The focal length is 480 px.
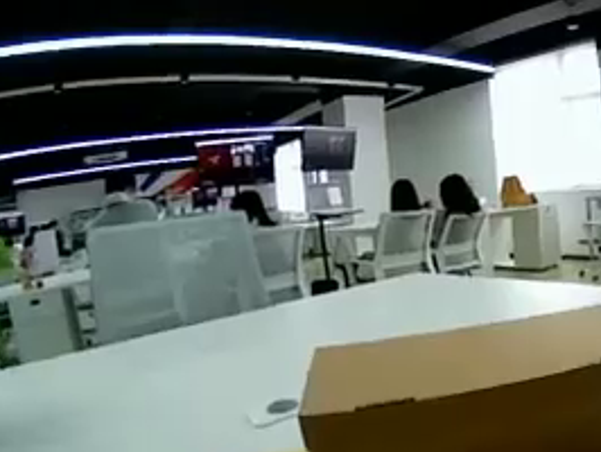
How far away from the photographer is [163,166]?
6.29m

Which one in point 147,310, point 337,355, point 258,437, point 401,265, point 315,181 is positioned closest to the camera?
point 337,355

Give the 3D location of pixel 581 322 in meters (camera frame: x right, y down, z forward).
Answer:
(0.253, 0.089, 0.372)

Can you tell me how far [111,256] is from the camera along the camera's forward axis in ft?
3.59

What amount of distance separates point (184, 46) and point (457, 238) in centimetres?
331.8

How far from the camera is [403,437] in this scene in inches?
11.53

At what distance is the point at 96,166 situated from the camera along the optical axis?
6.08 metres

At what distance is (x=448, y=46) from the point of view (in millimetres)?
5117

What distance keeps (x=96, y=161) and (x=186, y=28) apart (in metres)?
2.96

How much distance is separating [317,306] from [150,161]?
18.623 ft

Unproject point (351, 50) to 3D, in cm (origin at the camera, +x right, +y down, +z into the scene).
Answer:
(41.5, -175.7, 459.8)

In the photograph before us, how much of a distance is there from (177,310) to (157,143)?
18.404 ft

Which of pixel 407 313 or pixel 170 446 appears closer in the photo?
pixel 170 446

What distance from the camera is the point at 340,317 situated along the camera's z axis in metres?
0.93

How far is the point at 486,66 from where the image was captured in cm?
535.0

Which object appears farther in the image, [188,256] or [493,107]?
[493,107]

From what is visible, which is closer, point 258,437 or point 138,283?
point 258,437

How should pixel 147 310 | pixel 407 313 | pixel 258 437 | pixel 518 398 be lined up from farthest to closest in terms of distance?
pixel 147 310 > pixel 407 313 > pixel 258 437 > pixel 518 398

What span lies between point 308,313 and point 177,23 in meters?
3.59

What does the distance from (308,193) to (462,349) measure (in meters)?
3.68

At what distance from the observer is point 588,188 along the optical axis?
448.5 cm

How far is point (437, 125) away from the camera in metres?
5.84

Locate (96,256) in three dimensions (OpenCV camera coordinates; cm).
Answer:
(-50.7, 6.1, 107.5)
